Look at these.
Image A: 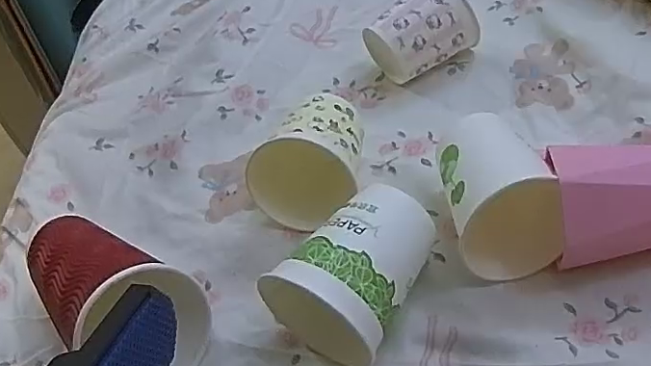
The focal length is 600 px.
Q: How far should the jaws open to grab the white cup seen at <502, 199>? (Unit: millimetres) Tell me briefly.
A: The white cup seen at <502, 199> measures 59 mm across.
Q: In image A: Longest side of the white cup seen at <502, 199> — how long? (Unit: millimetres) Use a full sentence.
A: The span of the white cup seen at <502, 199> along its longest direction is 97 mm.
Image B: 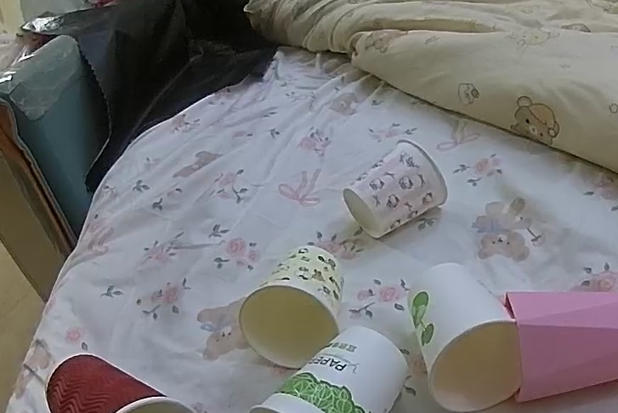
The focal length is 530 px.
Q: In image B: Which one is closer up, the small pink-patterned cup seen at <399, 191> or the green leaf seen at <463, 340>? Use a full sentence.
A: Of the small pink-patterned cup seen at <399, 191> and the green leaf seen at <463, 340>, the lower depth value goes to the green leaf.
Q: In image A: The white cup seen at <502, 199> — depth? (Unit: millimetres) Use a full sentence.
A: The white cup seen at <502, 199> sits 288 mm from the camera.
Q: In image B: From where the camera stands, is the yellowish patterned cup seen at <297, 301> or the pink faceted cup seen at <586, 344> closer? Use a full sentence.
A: Comparing the yellowish patterned cup seen at <297, 301> and the pink faceted cup seen at <586, 344>, the smaller distance from the camera belongs to the pink faceted cup.
